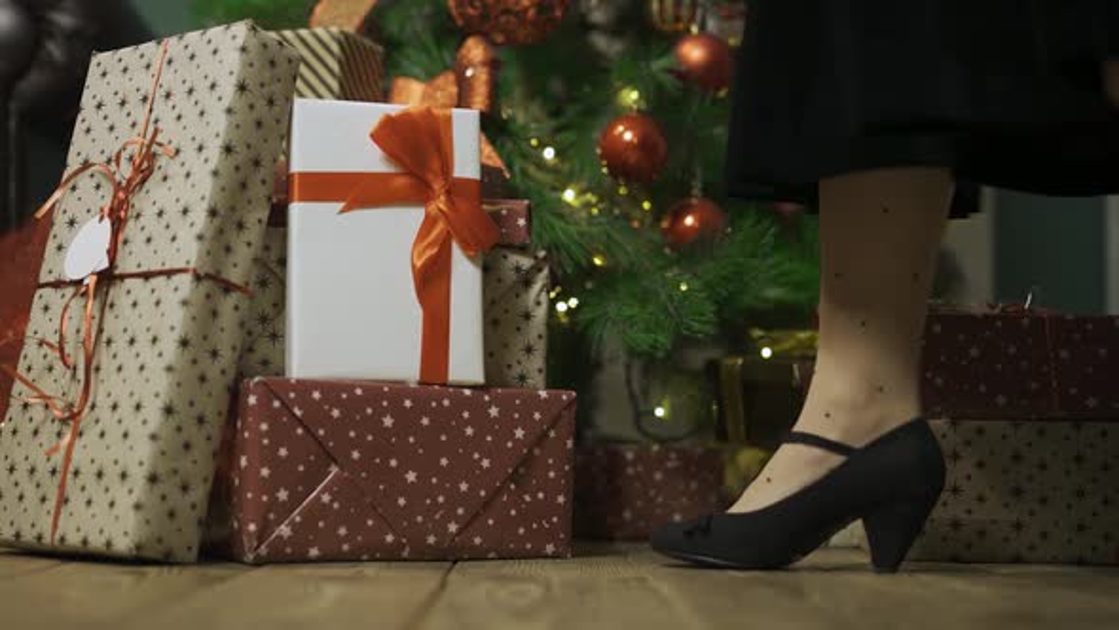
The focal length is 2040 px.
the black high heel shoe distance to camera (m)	1.61
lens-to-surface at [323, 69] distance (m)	1.97
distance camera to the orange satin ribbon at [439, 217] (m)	1.75
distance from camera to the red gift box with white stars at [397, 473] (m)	1.69
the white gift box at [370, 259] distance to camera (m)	1.73
